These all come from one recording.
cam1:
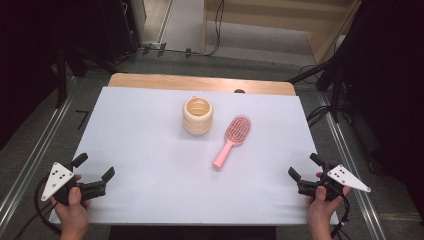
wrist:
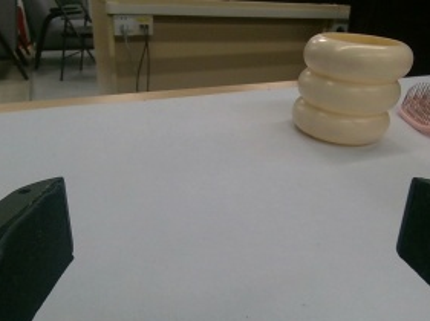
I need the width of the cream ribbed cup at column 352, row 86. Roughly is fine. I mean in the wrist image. About 10 cm across.
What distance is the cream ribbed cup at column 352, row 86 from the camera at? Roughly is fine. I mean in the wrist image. Looks like 32 cm.
